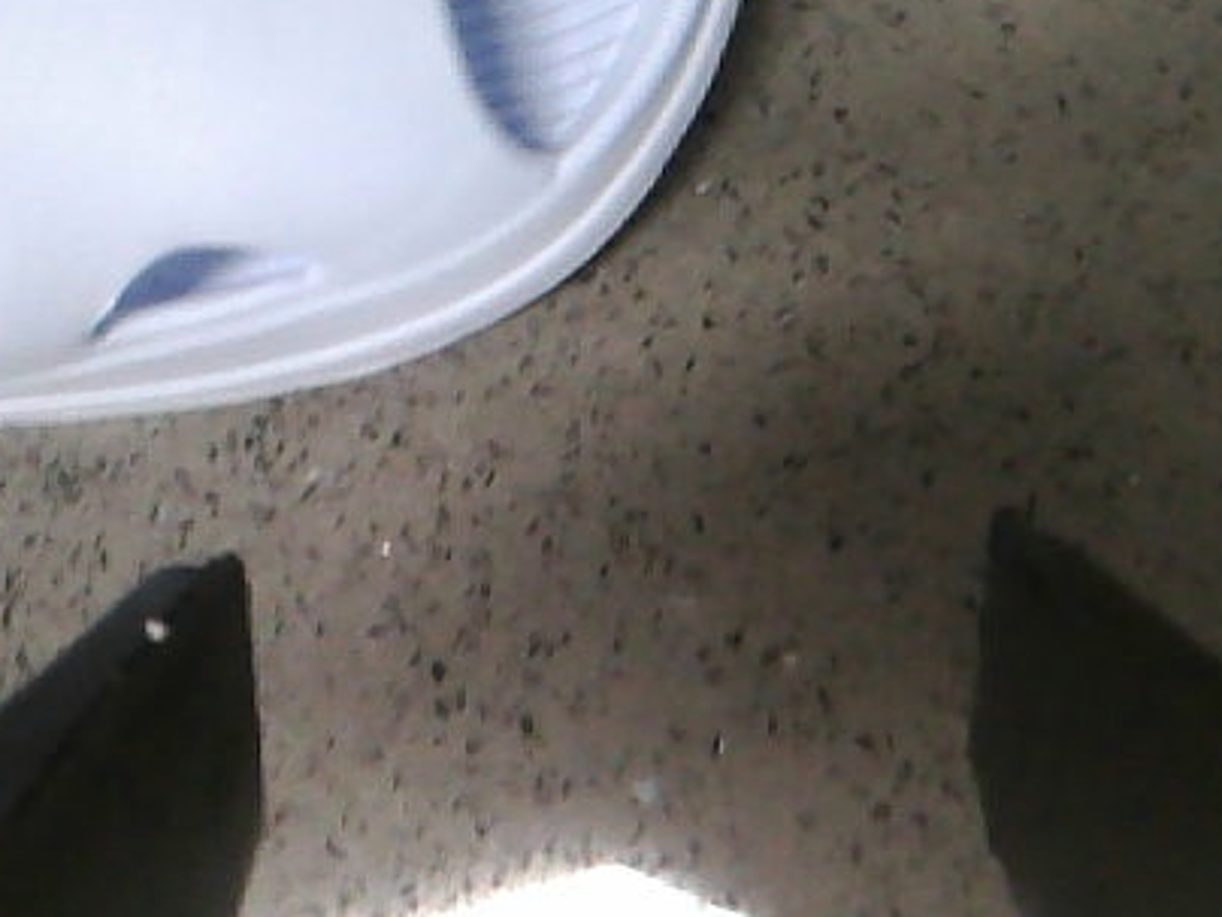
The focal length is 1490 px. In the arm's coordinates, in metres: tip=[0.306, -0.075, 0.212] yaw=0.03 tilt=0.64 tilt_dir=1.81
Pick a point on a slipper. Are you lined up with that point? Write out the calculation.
Slipper: pixel (189, 37)
Where the gripper would land if it went straight down: (729, 663)
Error right in the picture ≈ -0.065 m
Error up in the picture ≈ 0.082 m
Picture right, in the arm's axes = (cos(yaw), sin(yaw)) = (cos(0.03), sin(0.03)) = (1.000, 0.030)
Picture up, in the arm's axes = (-sin(yaw), cos(yaw)) = (-0.030, 1.000)
Move = error right × picture right + error up × picture up = -0.065 × (1.000, 0.030) + 0.082 × (-0.030, 1.000) = (-0.067, 0.080) m
Target = tip + move = (0.306, -0.075) + (-0.067, 0.080) = (0.239, 0.005) m
Length of the move = √((-0.067)² + 0.080²) = 0.104 m
Lined up (within 0.02 m)? 0.104 ≥ 0.02, so no
